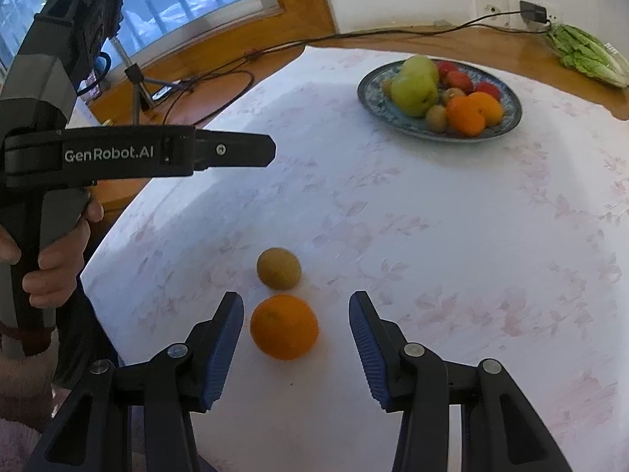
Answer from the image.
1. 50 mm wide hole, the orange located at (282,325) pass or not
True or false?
true
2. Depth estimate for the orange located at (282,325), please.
126 mm
